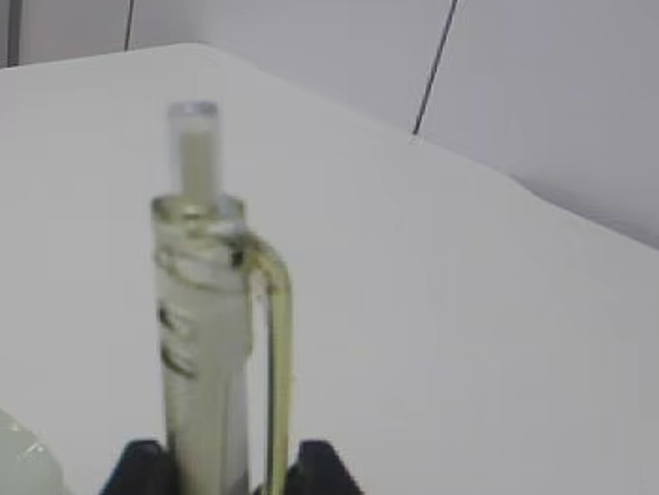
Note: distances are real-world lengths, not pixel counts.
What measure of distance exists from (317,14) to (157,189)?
0.346 meters

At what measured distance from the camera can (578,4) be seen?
808 mm

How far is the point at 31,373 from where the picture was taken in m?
0.473

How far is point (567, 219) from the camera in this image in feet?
2.715

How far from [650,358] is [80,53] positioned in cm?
84.5

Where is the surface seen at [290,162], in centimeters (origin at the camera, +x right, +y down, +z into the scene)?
(-3.4, -7.4, 81.0)

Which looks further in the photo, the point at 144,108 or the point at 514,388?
the point at 144,108

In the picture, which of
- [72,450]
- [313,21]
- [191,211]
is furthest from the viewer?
[313,21]

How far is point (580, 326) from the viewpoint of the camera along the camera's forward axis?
0.658 m

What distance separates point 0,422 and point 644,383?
41.6 cm

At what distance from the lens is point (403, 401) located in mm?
531

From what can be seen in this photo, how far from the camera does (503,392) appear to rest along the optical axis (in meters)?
0.563

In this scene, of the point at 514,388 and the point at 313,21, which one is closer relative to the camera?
the point at 514,388

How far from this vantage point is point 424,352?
0.581 meters

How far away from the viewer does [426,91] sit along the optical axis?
91.5 centimetres

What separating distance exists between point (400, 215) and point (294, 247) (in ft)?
0.401

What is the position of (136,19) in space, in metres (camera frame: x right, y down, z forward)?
(-0.236, -0.279, 1.123)

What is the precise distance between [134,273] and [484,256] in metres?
0.281

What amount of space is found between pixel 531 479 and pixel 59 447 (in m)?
0.245

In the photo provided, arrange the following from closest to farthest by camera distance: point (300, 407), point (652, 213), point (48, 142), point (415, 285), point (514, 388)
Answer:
point (300, 407), point (514, 388), point (415, 285), point (48, 142), point (652, 213)

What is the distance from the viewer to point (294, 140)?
0.863 metres

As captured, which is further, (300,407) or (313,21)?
(313,21)

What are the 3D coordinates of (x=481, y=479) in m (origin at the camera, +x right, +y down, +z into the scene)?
(0.078, 0.120, 0.486)
